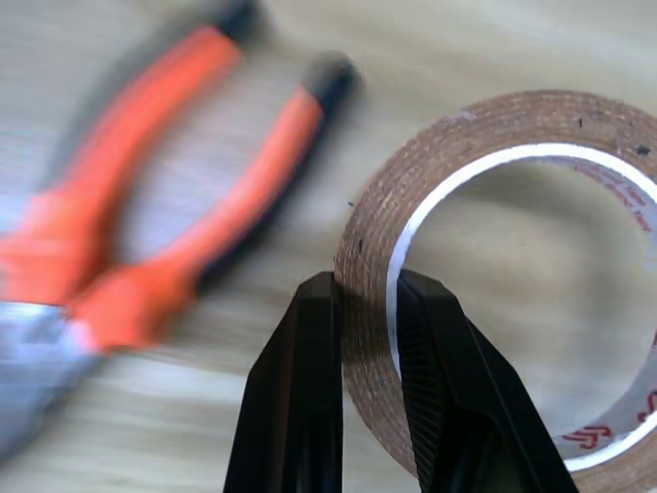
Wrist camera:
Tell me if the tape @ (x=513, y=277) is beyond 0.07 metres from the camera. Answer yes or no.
yes
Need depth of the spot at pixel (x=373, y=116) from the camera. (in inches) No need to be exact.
about 5 inches
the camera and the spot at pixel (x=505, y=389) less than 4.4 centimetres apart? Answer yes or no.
no
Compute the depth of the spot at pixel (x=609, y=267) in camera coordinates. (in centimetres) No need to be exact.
about 13 centimetres
